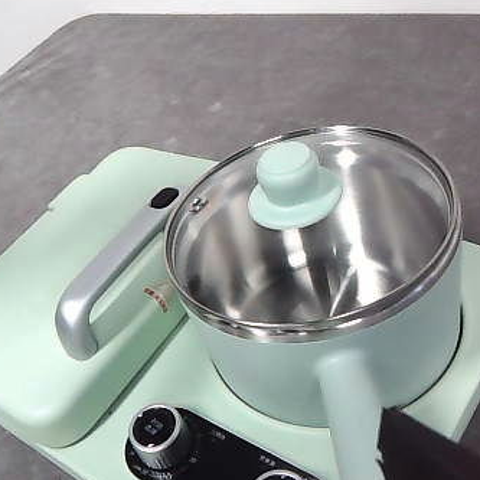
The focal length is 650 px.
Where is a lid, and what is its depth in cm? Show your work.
Location: (317, 231)
Endpoints: (171, 274), (455, 192)
Apparent size = √((455 - 171)² + (274 - 192)²) = 296 px
Actual size ≈ 15.2 cm
Depth = focal length × actual size / apparent size = 650 × 15.2 / 296 = 33.4 cm
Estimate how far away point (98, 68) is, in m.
0.922
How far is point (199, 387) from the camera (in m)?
0.412
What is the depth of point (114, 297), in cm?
42.0
